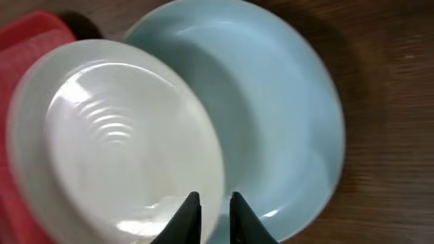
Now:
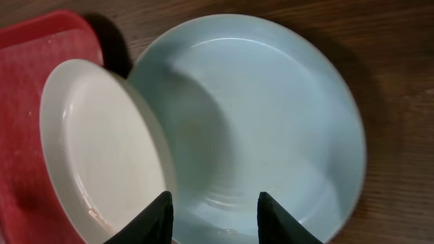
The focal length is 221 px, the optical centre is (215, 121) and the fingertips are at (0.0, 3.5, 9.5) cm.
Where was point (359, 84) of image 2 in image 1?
[337, 56]
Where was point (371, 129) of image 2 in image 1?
[353, 102]
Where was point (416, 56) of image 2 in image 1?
[392, 21]
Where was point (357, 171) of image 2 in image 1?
[338, 152]
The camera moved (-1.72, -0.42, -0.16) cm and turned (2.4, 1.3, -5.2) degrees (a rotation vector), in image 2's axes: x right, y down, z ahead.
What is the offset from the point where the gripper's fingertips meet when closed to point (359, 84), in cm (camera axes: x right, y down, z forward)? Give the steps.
Match in image 1: (337, 56)
Lens distortion: small
Corrected for the turn = (337, 56) rotated by (-2.4, -1.3, 5.2) degrees = (334, 77)
Shift in x = 334 - 359 = -25 px
Pixels from centre = 334 - 215 = 119 px
Depth = (focal length × move right - pixels from centre × move ahead) / shift = (221 × (-1.72) - 119 × (-0.16)) / (-25) = (-380.12 - (-19.04)) / (-25) = -361.08 / (-25) = 14.4 cm
Right of the camera ≈ 9.6 cm
Down from the camera ≈ -2.4 cm
From the fingertips = (right, down, depth) - fingertips = (9.6, -2.4, 14.4) - (0.0, 3.5, 9.5) = (9.6, -5.9, 4.9) cm
Between the fingers? no
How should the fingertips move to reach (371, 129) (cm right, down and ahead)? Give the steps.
Match in image 1: (353, 102)
Lens distortion: small
Corrected for the turn = (353, 102) rotated by (-2.4, -1.3, 5.2) degrees = (347, 124)
Shift in x = 347 - 371 = -24 px
Pixels from centre = 347 - 215 = 132 px
Depth = (focal length × move right - pixels from centre × move ahead) / shift = (221 × (-1.72) - 132 × (-0.16)) / (-24) = (-380.12 - (-21.12)) / (-24) = -359 / (-24) = 15.0 cm
Right of the camera = (x - centre x) × depth / focal length = (371 - 215) × 15.0 / 221 = 10.6 cm
Down from the camera = (y - centre y) × depth / focal length = (129 - 121) × 15.0 / 221 = 0.5 cm
From the fingertips = (right, down, depth) - fingertips = (10.6, 0.5, 15.0) - (0.0, 3.5, 9.5) = (10.6, -3.0, 5.5) cm
Between the fingers? no
